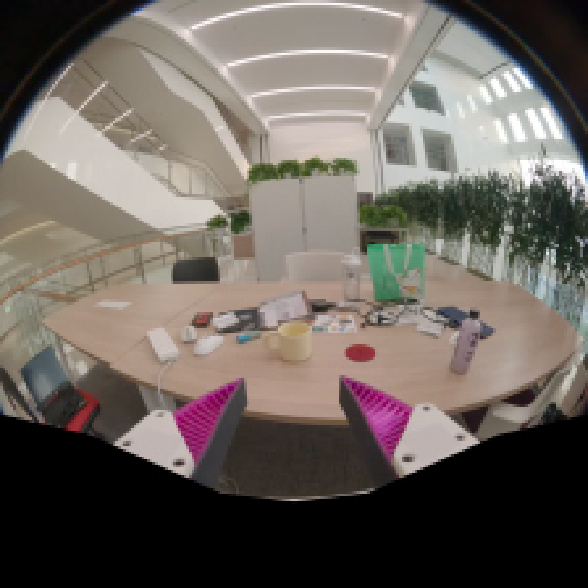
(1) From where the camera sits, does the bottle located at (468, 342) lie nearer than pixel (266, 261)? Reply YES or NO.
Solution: YES
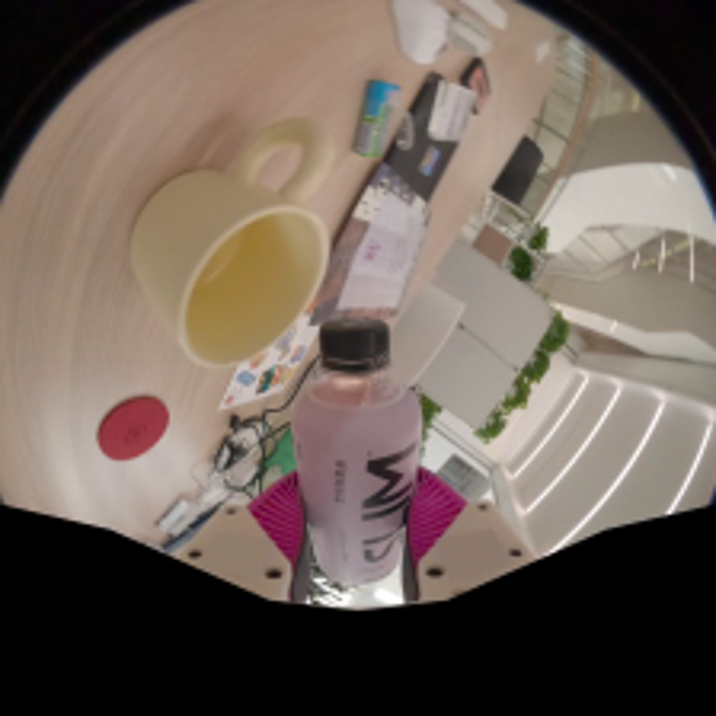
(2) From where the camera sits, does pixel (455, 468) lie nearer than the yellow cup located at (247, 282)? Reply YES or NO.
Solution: NO
